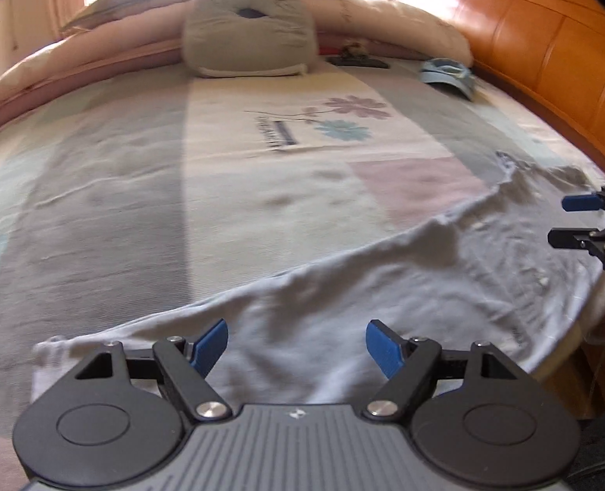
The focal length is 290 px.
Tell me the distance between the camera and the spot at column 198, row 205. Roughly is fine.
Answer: 10 inches
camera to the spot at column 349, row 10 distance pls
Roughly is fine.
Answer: 25 inches
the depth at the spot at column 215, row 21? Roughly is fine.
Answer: 19 inches
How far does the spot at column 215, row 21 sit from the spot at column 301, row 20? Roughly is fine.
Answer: 8 inches
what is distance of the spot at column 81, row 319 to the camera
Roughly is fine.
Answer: 6 inches
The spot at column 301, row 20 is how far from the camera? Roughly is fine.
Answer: 21 inches
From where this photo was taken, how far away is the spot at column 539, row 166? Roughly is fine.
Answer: 14 inches
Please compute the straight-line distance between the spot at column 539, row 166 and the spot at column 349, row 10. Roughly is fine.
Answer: 26 inches
